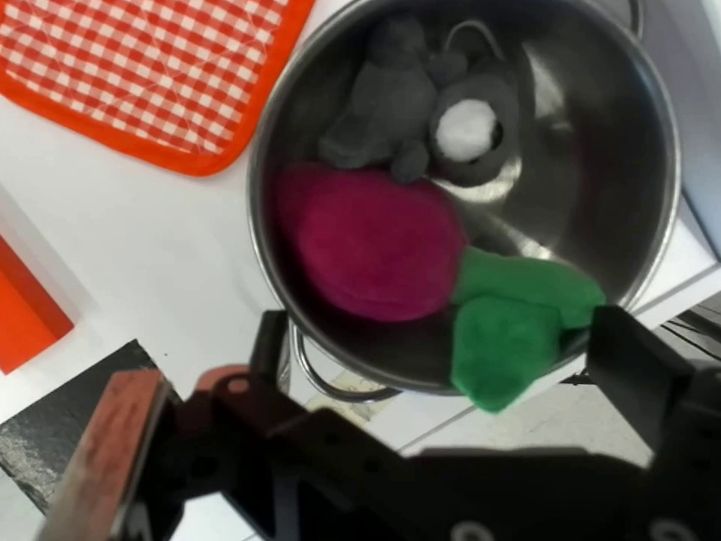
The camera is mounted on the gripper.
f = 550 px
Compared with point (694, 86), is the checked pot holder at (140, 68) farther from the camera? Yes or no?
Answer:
yes
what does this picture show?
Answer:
a metal pot on a white surface with a grey plush toy and a plush magenta vegetable with a green top inside, seen from above past a black gripper.
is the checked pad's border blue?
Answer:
no, it's orange-red.
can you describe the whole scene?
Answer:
a shiny metal pot sits on a white surface, holding a grey stuffed animal and a soft magenta toy with green leafy parts. a red and white checked pad lies to the upper left, with an orange-red object and a dark piece further down on the left. black gripper parts stick up from the bottom of the view.
